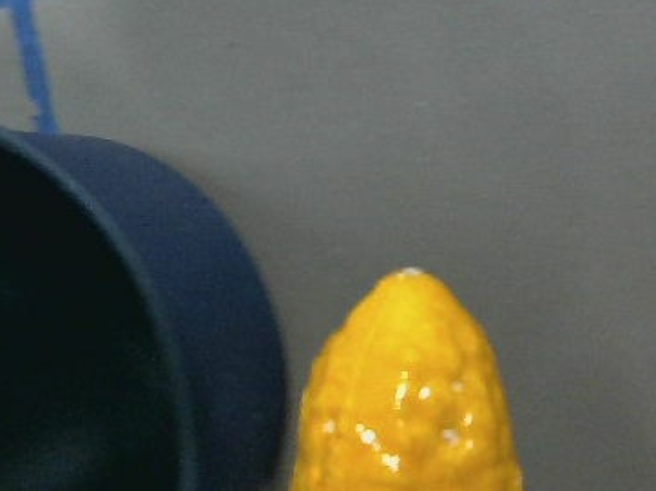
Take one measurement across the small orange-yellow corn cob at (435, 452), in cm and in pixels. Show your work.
Physical span ≈ 3.4 cm
Opposite edges: (296, 452), (515, 452)
Apparent span = 515 - 296 = 219 px
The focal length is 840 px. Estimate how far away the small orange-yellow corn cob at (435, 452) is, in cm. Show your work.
Depth = focal length · physical span / apparent span = 840 · 3.4 / 219 = 13.0 cm
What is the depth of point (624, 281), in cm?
25.6
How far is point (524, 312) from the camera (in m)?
0.265
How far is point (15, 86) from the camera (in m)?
0.319
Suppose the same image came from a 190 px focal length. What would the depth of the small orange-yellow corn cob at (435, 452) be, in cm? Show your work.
Depth = focal length · physical span / apparent span = 190 · 3.4 / 219 = 2.9 cm
